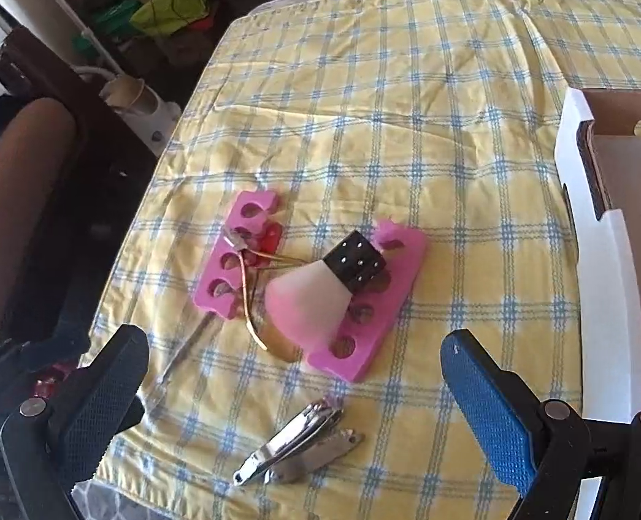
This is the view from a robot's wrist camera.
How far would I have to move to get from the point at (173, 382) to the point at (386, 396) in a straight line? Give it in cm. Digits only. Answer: 13.7
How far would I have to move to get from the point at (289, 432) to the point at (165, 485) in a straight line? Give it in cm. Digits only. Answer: 9.7
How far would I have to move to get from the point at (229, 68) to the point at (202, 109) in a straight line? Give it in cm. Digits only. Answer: 6.6
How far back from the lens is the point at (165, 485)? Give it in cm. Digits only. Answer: 19.6
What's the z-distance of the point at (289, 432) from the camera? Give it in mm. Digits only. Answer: 186
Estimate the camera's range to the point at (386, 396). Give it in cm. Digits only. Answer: 18.7
